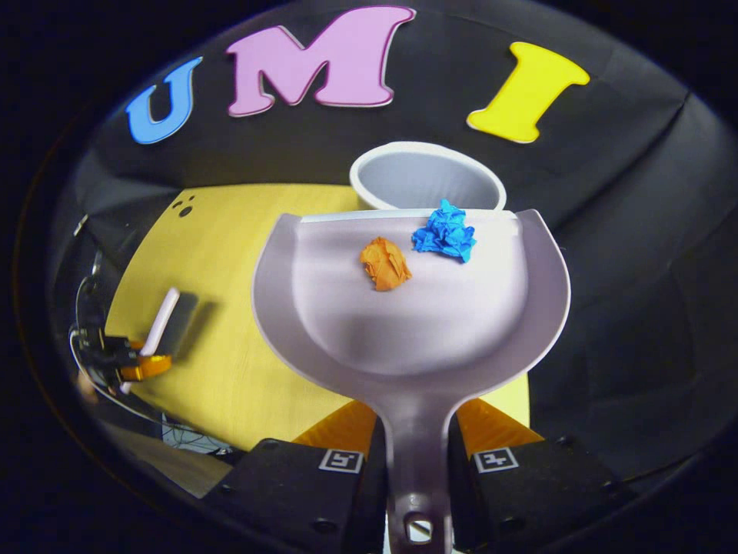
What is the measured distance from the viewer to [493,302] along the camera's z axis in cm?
15.7

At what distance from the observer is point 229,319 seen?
1.391ft

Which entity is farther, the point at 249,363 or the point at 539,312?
the point at 249,363

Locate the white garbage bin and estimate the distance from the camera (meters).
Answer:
[425, 177], 0.419 meters

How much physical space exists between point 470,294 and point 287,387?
0.352m

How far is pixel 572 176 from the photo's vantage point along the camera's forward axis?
391 mm

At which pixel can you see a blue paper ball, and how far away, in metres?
(446,232), 0.169 metres

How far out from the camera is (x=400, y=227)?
0.186 metres

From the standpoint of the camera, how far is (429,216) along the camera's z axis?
180mm

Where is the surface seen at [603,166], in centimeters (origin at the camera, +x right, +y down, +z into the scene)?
(52.5, -31.1, 31.7)

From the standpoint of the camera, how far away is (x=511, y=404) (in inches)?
12.94

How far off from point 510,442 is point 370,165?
1.298ft

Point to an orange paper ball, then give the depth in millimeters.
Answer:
[385, 263], 178 millimeters

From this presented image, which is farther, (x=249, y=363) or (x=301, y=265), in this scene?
(x=249, y=363)

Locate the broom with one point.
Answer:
(160, 319)

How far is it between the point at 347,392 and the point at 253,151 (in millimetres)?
653

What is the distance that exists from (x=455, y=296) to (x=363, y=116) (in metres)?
0.449

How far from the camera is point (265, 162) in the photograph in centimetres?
55.4

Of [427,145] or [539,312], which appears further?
[427,145]

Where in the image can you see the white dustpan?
(413, 323)

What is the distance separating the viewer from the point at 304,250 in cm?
19.8

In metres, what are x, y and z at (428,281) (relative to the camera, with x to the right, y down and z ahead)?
(0.043, 0.003, 0.173)
